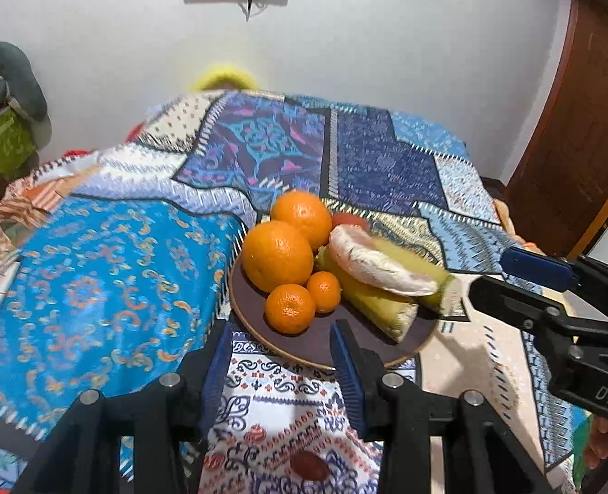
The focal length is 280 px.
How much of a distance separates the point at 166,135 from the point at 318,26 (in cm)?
99.6

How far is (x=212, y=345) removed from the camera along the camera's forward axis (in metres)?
0.093

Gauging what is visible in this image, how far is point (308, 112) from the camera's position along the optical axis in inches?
19.27

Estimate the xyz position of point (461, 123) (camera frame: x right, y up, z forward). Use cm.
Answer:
(98.7, 76.2, 141.9)

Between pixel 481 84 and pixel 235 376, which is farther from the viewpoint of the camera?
pixel 481 84

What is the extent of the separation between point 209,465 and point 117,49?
1342 mm

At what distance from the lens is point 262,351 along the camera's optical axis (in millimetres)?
202

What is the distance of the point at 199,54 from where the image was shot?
89.9 cm

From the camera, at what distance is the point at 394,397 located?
6.8 centimetres

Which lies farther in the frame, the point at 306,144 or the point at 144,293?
the point at 306,144

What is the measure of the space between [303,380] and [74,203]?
0.990 ft

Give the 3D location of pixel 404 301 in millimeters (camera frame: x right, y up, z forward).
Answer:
(77, -40, 201)

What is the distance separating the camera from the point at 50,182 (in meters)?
0.468

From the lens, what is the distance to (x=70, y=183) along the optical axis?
46.6 cm

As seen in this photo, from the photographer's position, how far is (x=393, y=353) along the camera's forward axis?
7.52 inches

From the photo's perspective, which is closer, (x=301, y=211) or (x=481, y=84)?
(x=301, y=211)

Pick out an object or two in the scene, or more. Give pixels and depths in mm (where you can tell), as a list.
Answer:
- peeled pomelo wedge (378,262): 198 mm
- small brown fruit (310,465): 147 mm
- brown plate (319,349): 197 mm
- wooden door (579,120)

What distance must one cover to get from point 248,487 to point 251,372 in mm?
86
